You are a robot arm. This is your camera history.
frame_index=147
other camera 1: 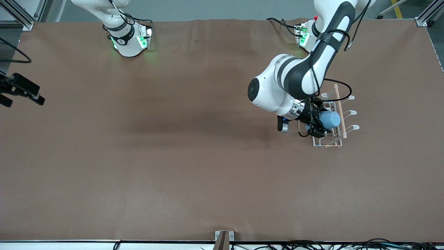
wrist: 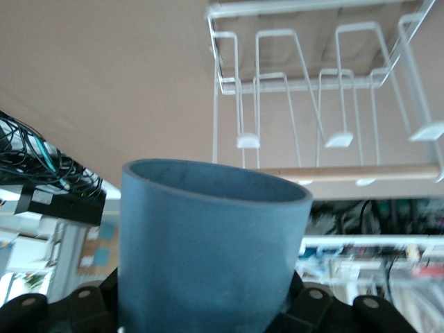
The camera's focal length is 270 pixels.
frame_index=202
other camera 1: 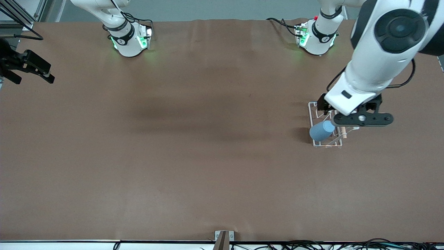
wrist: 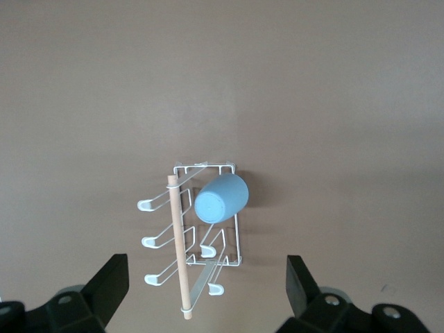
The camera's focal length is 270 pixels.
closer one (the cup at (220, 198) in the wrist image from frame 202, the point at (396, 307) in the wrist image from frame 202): the point at (396, 307) in the wrist image from frame 202
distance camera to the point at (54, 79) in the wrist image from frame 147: 398 mm
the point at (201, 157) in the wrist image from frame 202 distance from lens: 581 mm
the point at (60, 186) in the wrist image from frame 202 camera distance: 675 mm
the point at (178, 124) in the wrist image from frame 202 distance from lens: 578 mm
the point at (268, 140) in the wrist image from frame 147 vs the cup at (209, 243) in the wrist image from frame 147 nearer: the cup at (209, 243) in the wrist image from frame 147
